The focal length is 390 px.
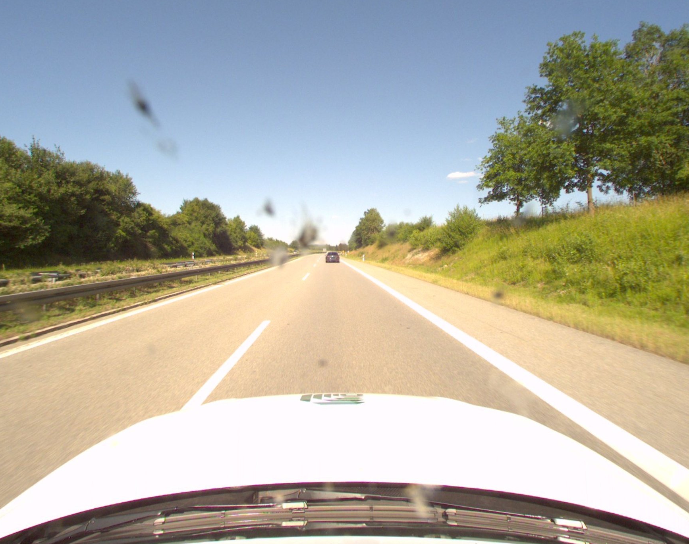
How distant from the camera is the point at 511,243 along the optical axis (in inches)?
962

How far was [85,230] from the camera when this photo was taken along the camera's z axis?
34.9 metres

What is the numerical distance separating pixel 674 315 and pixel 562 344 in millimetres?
5666

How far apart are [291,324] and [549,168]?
21007 mm

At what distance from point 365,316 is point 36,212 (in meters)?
30.4

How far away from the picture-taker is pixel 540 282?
16.8m

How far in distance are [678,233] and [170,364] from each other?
15549 millimetres

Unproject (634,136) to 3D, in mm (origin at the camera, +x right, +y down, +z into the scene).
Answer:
(15089, -7031, 20509)

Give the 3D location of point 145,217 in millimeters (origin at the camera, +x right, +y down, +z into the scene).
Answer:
(-24806, -6633, 46074)

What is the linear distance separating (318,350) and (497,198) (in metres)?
33.8

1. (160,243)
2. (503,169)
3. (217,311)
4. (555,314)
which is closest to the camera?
(555,314)

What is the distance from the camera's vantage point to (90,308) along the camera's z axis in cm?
952

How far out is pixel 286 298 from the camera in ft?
40.1

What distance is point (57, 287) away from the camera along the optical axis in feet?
28.5

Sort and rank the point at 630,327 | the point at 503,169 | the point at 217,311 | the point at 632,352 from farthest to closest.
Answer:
the point at 503,169 > the point at 217,311 > the point at 630,327 > the point at 632,352

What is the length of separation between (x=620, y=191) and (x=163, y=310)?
104 ft

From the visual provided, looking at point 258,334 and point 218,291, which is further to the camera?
point 218,291

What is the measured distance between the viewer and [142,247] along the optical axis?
1830 inches

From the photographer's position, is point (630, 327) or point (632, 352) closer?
point (632, 352)

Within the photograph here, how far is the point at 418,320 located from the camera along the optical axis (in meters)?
8.44

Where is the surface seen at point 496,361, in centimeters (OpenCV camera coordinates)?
(199, 115, 530)

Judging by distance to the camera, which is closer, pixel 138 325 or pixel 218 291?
pixel 138 325

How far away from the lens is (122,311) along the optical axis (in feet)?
32.4
